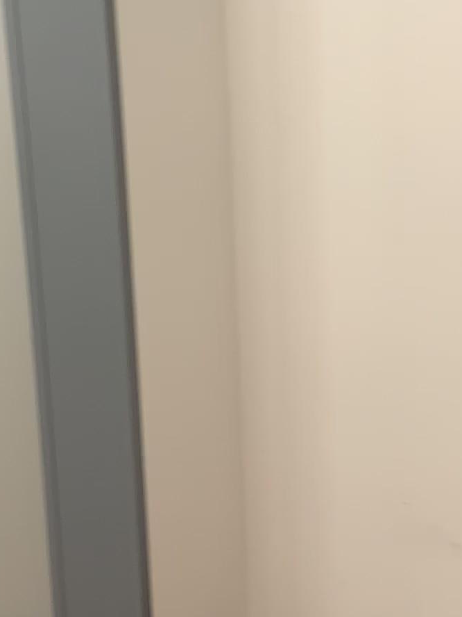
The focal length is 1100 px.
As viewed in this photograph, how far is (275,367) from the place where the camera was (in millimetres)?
2431

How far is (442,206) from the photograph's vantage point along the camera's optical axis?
2141 millimetres

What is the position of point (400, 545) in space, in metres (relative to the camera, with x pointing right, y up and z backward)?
(0.37, -0.51, -2.39)

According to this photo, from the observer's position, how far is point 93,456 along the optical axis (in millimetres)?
2249

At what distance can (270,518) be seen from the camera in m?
2.54

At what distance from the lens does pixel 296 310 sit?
2.37 meters

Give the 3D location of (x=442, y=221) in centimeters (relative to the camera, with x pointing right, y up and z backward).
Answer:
(42, 17, -215)

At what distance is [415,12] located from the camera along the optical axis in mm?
2067

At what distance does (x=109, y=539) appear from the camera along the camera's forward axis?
2.28 m

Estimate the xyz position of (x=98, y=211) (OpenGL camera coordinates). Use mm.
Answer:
(-248, 184, -2106)

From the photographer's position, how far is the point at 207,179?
2373mm

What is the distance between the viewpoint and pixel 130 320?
7.20 feet
